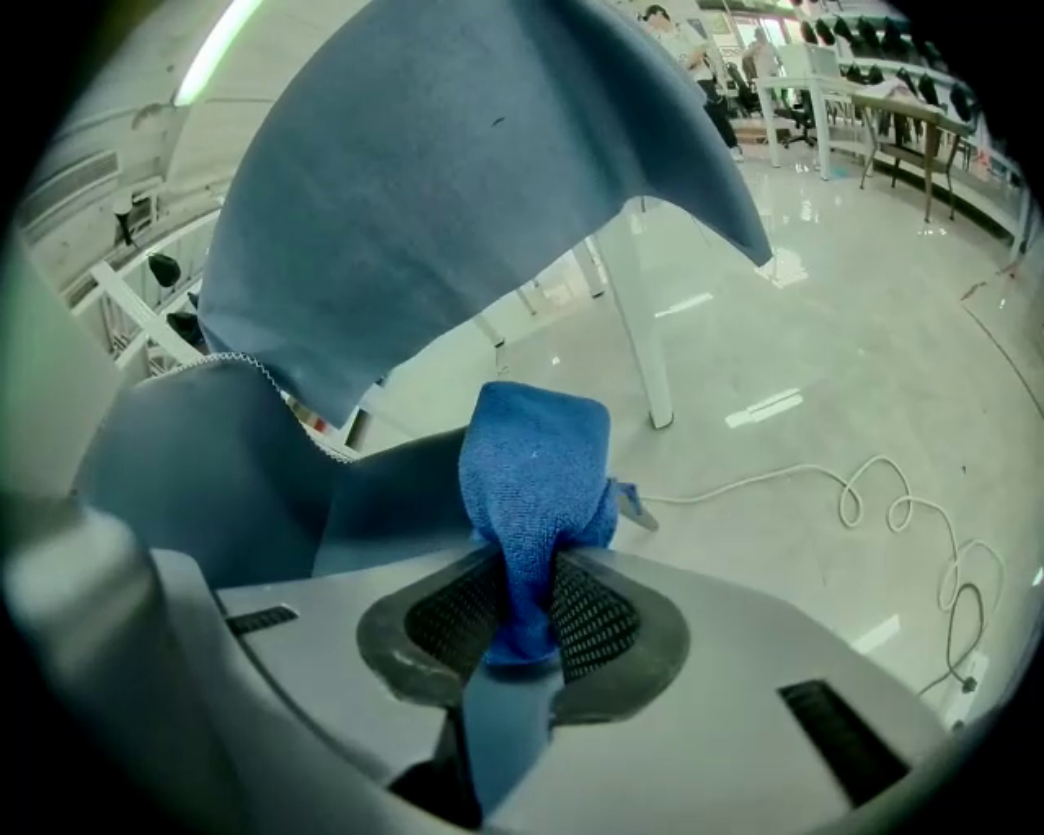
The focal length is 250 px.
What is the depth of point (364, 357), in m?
0.34
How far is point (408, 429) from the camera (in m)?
0.52
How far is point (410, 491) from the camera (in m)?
0.24
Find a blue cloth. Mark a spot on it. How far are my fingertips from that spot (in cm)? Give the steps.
Where the fingertips would meet: pixel (509, 533), depth ~ 10.7 cm
Blue cloth: pixel (539, 494), depth ~ 9.8 cm
Ahead = object depth - fingertip depth = 9.8 - 10.7 = -0.9 cm
Right of the fingertips ~ 1.3 cm
Down from the fingertips ~ -2.1 cm
Distance = sqrt(ahead**2 + right**2 + down**2) = sqrt((-0.9)**2 + 1.3**2 + (-2.1)**2) = 2.6 cm
